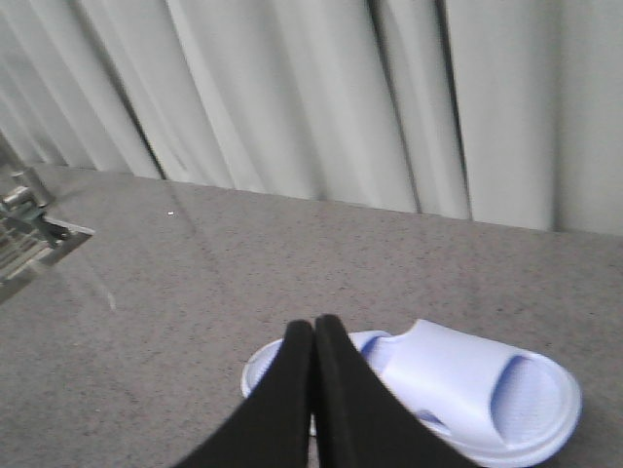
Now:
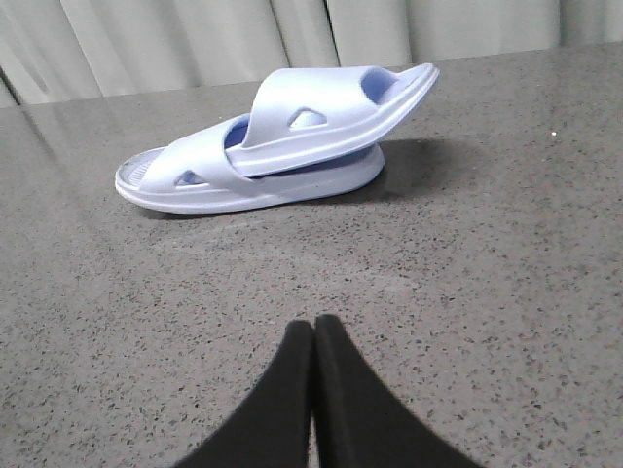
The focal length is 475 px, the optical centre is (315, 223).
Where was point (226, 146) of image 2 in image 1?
hidden
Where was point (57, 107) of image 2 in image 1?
[197, 191]
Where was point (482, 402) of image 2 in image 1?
out of view
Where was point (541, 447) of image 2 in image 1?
out of view
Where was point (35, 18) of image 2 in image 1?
[181, 121]
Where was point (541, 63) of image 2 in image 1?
out of view
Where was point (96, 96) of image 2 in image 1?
[230, 187]
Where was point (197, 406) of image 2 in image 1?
out of view
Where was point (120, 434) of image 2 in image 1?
out of view
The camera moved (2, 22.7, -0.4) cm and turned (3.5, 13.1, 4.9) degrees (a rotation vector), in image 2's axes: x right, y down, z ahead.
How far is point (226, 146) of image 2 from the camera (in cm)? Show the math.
Match in image 1: hidden, so can't triangulate
Depth: about 39.8 cm
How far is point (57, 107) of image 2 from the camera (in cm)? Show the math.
Match in image 1: (197, 191)
Lens distortion: small
Corrected for the turn = (197, 191) rotated by (-3.5, -13.1, -4.9) degrees = (72, 235)
Shift in y = 235 - 107 = 128 px
Pixels from centre = 235 - 223 = 12 px
Depth = (focal length * move down - pixels from centre * move ahead) / shift = (475 * 22.7 - 12 * (-0.4)) / 128 = (10782.5 - (-4.8)) / 128 = 10787.3 / 128 = 84.3 cm
